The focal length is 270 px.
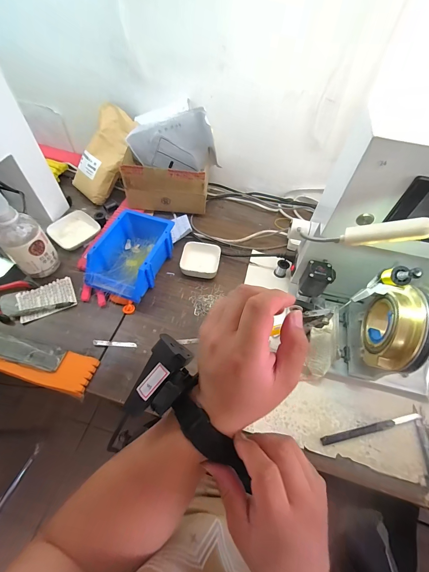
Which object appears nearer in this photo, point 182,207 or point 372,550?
point 372,550

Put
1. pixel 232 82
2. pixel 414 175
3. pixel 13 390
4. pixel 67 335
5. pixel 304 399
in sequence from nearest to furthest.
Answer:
pixel 414 175 < pixel 304 399 < pixel 67 335 < pixel 232 82 < pixel 13 390

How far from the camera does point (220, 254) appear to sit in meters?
0.609

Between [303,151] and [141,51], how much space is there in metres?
0.407

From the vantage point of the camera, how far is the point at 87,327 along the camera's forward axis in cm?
53.3

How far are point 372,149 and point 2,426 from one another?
1.313 m

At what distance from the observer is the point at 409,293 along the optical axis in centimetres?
36.8

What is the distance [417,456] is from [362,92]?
639 mm

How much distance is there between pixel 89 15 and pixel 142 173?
429 millimetres

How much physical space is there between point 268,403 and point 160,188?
556 millimetres

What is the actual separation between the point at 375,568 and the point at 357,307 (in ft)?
1.239

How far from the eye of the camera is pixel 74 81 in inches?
28.82

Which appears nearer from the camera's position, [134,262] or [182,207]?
[134,262]

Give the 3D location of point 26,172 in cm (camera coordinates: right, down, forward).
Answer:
(-38.3, -23.0, 55.4)

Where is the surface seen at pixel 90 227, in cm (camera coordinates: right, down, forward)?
(-30.2, -14.4, 66.3)

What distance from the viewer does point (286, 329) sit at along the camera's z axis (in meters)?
0.233

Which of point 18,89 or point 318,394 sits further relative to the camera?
point 18,89

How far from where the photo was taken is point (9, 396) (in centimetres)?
96.8

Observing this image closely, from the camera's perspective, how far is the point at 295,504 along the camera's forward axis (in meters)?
0.209

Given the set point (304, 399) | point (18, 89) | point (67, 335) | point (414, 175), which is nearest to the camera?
point (414, 175)

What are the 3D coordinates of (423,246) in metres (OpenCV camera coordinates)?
(0.302, -0.057, 0.393)

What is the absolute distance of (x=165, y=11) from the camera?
51.8 cm

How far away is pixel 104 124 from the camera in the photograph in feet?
2.228
